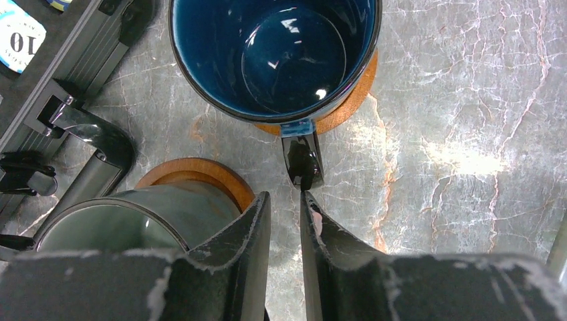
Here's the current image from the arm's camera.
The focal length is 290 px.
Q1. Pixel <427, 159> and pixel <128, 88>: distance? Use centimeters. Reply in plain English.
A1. The straight-line distance between pixel <427, 159> and pixel <128, 88> is 23.4 centimeters.

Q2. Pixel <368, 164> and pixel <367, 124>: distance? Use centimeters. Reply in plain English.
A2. The straight-line distance between pixel <368, 164> and pixel <367, 124> is 2.8 centimeters.

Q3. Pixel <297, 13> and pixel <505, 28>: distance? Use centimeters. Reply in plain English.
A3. The straight-line distance between pixel <297, 13> and pixel <505, 28> is 13.9 centimeters.

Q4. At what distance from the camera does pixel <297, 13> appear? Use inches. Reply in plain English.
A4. Along the camera's viewing axis, pixel <297, 13> is 7.5 inches out.

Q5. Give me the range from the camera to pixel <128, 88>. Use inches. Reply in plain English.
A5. The depth of pixel <128, 88> is 9.0 inches.

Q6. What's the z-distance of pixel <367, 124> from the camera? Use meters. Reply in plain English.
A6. From the viewpoint of this photo, pixel <367, 124> is 0.206 meters away.

